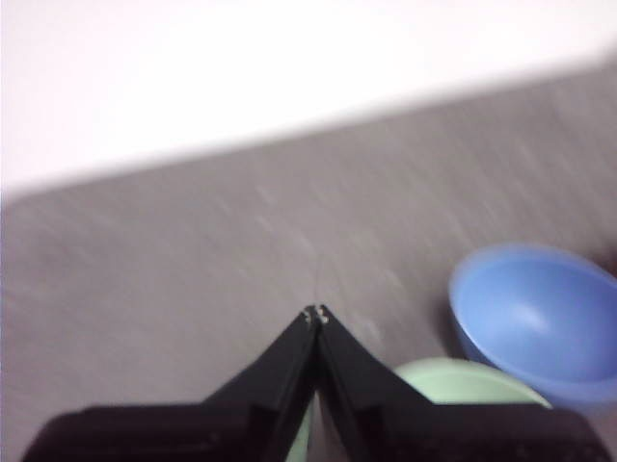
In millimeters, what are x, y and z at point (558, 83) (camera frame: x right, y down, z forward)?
(498, -305, 903)

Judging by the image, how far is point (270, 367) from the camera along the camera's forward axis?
0.091 metres

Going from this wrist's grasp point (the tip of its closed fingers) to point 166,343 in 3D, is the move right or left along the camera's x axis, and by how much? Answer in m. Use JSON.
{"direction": "left", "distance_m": 0.159}

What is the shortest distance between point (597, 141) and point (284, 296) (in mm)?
581

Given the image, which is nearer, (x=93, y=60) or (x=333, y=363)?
(x=333, y=363)

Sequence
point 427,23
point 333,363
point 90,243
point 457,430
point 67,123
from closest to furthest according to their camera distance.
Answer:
point 457,430 → point 333,363 → point 90,243 → point 67,123 → point 427,23

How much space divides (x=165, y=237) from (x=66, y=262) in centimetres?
13.3

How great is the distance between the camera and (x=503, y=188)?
638 millimetres

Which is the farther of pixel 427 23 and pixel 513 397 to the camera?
pixel 427 23

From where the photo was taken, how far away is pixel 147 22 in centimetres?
69.3

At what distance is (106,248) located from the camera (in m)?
0.616

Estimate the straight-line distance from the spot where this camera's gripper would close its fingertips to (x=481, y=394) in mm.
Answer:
246

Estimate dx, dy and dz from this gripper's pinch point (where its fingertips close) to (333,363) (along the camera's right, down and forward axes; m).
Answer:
(0.004, 0.001, -0.039)

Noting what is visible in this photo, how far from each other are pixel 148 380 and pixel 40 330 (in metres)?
0.167

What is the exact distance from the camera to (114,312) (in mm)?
513

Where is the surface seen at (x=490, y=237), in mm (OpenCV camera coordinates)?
(220, 7, 554)

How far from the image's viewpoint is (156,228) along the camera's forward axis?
25.35 inches

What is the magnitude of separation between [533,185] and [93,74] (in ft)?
2.314

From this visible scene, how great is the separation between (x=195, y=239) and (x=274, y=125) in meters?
0.338

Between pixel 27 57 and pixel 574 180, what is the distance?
83.6cm

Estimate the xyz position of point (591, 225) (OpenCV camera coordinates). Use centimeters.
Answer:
(34.6, -0.7, 55.3)

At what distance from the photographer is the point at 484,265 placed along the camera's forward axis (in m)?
0.421

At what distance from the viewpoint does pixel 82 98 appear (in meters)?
0.729

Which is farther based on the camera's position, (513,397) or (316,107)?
(316,107)

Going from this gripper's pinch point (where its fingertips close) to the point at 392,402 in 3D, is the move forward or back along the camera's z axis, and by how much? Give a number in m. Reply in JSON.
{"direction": "back", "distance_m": 0.056}

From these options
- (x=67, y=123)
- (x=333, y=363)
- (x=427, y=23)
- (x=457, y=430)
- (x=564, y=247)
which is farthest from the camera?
(x=427, y=23)

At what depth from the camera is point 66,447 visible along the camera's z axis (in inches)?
2.04
